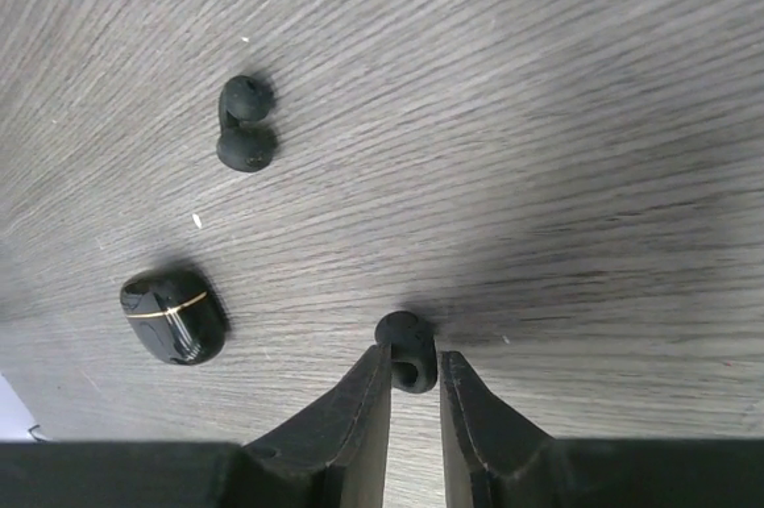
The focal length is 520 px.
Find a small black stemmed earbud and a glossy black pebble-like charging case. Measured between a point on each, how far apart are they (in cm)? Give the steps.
Small black stemmed earbud: at (244, 145), depth ≈ 14.7 cm
Glossy black pebble-like charging case: at (171, 308), depth ≈ 21.0 cm
Gap in the image plane ≈ 7.0 cm
Depth gap = 21.0 − 14.7 = 6.3 cm
Distance = √(gap in the image plane² + depth gap²) = √(7.0² + 6.3²) = 9.4 cm
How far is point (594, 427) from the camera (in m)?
0.139
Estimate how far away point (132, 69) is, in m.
0.179
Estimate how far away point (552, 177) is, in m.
0.113
